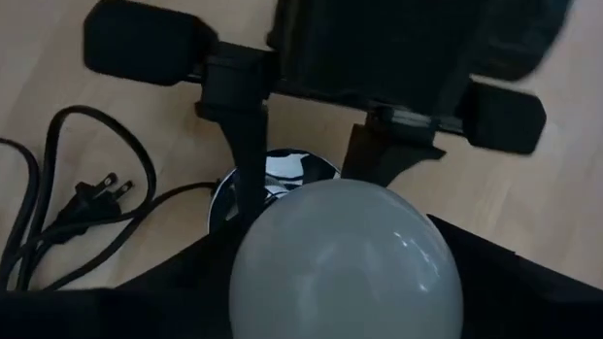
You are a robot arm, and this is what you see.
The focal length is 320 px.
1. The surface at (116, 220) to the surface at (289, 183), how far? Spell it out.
One hundred three millimetres.
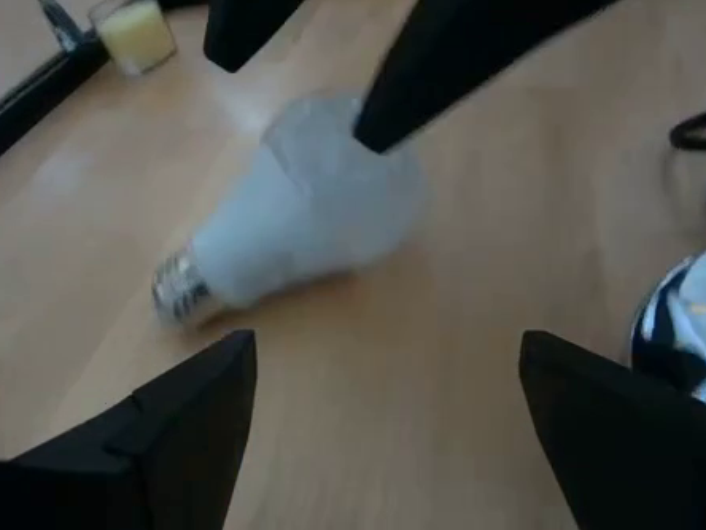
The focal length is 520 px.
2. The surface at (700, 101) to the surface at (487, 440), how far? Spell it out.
One hundred seventy-eight millimetres.
